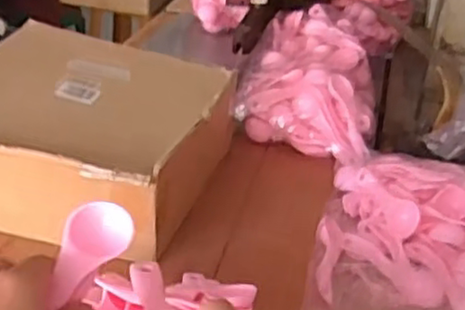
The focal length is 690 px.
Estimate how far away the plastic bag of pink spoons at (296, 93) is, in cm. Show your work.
Opposite edges: (314, 6), (314, 156)
True size: about 20.1 cm
Size in the image = 156 - 6 = 150 px
Distance from the camera = focal length * true size / size in the image = 690 * 20.1 / 150 = 92.5 cm
